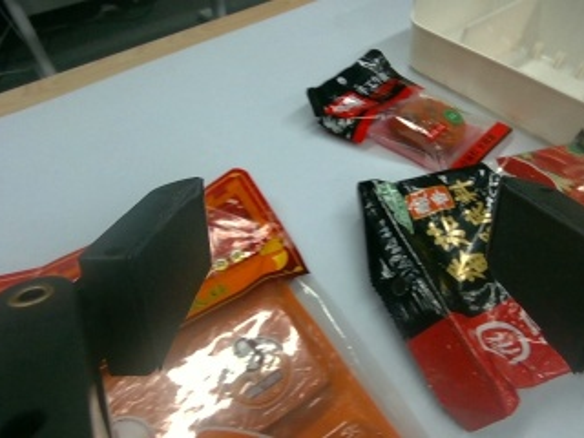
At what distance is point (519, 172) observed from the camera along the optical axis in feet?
0.868

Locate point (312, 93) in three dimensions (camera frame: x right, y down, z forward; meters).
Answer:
(0.018, -0.104, 0.329)

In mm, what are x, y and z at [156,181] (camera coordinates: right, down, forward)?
(-101, -28, 307)

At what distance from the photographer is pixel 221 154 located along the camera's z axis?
1.068 ft

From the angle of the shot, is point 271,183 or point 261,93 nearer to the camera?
point 271,183

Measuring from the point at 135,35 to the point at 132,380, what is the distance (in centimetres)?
200.1

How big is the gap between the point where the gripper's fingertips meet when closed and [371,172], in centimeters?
20.8

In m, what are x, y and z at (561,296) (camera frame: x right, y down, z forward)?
(0.054, 0.016, 0.075)

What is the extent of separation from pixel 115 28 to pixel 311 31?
1797 millimetres

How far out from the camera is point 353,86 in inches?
14.24

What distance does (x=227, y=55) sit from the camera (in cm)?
42.6

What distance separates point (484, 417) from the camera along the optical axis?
178 mm

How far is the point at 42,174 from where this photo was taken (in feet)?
1.033

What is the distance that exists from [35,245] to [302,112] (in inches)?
8.97

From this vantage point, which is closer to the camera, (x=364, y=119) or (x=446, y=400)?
(x=446, y=400)

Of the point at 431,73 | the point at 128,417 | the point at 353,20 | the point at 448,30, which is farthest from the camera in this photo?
the point at 353,20

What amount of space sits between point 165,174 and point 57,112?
137 mm

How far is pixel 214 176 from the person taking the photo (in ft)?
1.014

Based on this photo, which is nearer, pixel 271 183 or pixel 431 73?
pixel 271 183

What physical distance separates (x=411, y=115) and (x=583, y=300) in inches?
10.53

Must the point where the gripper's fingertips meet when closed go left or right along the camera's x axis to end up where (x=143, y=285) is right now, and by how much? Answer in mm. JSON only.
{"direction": "left", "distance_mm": 40}

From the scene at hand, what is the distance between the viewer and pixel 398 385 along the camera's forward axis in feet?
0.668

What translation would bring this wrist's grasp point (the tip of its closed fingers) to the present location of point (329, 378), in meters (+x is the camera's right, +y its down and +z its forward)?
(0.005, 0.085, 0.091)

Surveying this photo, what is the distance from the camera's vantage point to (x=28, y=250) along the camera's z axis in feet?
0.882

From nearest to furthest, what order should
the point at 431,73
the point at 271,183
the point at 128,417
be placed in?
the point at 128,417 → the point at 271,183 → the point at 431,73

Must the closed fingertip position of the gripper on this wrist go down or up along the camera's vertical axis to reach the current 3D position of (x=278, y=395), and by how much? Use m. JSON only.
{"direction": "down", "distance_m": 0.088}

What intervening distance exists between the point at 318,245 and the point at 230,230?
5.8 cm
